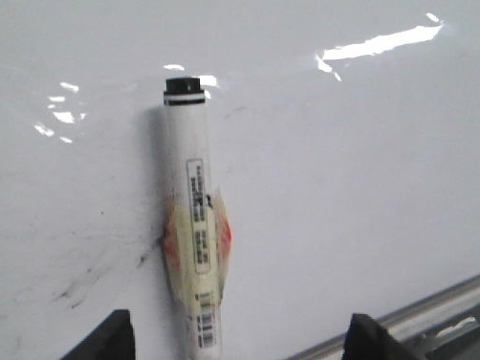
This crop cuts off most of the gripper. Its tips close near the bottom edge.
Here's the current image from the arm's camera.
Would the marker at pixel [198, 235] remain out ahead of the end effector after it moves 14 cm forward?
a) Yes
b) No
b) No
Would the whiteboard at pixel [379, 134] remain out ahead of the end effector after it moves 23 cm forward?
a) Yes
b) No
b) No
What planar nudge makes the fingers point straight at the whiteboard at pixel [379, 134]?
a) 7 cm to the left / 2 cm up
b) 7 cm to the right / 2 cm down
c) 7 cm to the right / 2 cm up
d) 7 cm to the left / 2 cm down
c) 7 cm to the right / 2 cm up
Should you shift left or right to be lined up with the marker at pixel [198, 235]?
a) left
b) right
a) left
